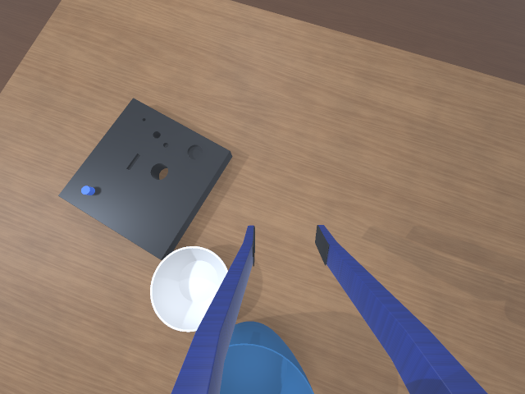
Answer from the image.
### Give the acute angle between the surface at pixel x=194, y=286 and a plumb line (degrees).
90

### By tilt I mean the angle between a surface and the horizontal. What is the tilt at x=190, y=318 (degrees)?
55

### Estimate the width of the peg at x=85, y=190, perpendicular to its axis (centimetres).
1.2

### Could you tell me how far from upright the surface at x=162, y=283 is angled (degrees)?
34

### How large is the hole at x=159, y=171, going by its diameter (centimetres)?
2.5

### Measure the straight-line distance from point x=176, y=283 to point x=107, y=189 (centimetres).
16.2

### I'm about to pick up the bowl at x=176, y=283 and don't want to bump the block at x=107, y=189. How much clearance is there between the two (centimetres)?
0.7

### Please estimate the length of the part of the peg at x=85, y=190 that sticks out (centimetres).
0.8

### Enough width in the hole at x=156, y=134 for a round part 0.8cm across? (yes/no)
Yes.

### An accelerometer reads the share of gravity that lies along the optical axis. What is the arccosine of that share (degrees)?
10

